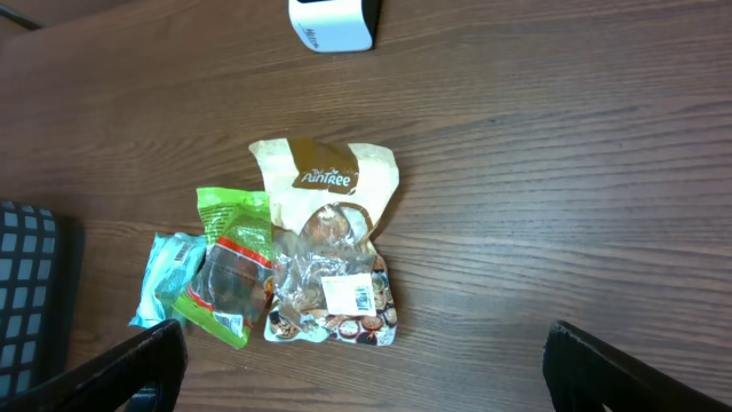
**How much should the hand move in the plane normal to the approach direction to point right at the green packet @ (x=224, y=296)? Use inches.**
left 5.9, down 7.2

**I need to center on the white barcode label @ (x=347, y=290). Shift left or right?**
left

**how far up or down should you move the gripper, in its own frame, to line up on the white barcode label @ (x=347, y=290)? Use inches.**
down 5.8

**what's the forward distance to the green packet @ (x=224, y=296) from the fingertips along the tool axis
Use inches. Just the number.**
9.7

